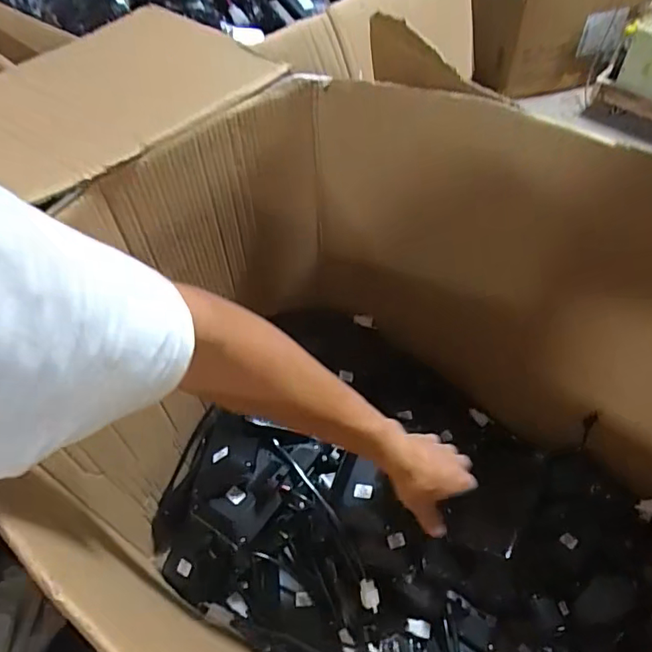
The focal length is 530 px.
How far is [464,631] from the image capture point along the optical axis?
0.616 metres

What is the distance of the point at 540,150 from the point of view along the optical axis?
1.827 ft

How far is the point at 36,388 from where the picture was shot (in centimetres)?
25.0

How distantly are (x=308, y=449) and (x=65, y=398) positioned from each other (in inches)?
17.20

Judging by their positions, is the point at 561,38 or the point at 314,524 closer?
the point at 314,524

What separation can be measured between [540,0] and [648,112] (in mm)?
421

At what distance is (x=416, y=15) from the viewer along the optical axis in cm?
82.0

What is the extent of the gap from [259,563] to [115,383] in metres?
0.457

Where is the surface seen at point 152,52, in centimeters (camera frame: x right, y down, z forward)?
(-19.5, -31.1, 64.7)

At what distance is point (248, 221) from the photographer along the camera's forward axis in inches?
25.61

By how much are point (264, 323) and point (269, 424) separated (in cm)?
25.8

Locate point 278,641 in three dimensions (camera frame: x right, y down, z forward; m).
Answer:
(-0.056, 0.385, 0.624)

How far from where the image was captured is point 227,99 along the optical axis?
1.718ft

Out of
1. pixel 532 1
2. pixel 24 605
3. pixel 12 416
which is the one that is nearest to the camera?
pixel 12 416

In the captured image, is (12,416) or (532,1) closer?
(12,416)

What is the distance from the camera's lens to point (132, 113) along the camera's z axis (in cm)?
70.7

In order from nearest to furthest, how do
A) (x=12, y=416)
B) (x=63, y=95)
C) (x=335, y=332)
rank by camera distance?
(x=12, y=416) → (x=63, y=95) → (x=335, y=332)

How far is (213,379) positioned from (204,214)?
231 mm

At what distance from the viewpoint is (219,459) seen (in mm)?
647

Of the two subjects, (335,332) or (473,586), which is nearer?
(473,586)

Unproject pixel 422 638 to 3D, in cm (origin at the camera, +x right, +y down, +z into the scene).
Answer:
(12.0, 38.9, 62.4)

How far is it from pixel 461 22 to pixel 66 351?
0.855m

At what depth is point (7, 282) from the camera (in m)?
0.220
